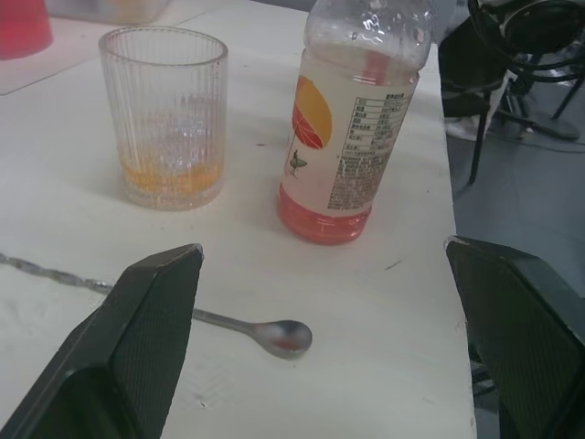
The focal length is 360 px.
* **depth to the spot at (37,289):** 18.0 cm
* **viewer distance to the spot at (151,308):** 6.7 cm
* **the spot at (192,380) depth from viewpoint:** 15.7 cm
* **the spot at (531,294) observed depth:** 6.6 cm
* **the spot at (531,294) ↔ the spot at (192,380) distance:** 13.9 cm
* **distance from camera to the spot at (390,141):** 19.7 cm
* **straight-line distance the spot at (37,289) to the spot at (135,73):** 11.9 cm
